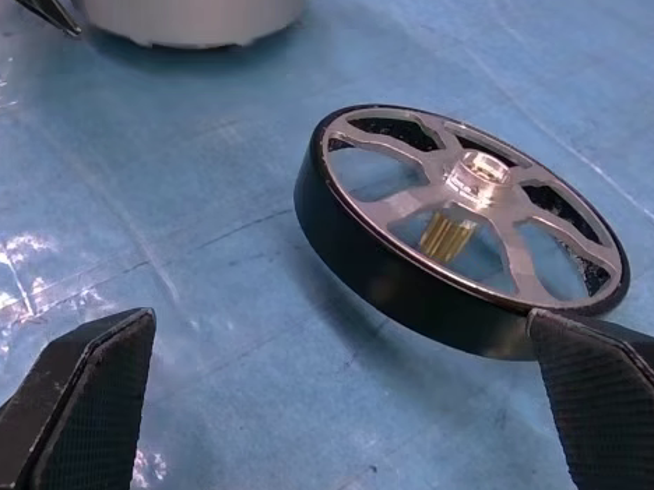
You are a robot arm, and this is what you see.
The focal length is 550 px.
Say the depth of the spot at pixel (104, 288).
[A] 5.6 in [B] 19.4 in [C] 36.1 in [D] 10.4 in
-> A
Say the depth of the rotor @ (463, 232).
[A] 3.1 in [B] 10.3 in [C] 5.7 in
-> C
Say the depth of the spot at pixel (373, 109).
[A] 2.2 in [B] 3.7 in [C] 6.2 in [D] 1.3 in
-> C
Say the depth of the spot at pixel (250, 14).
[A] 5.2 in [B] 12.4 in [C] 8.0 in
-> C
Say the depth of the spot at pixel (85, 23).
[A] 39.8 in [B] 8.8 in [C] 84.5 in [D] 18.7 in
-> B
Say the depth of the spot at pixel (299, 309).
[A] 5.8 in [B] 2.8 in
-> A
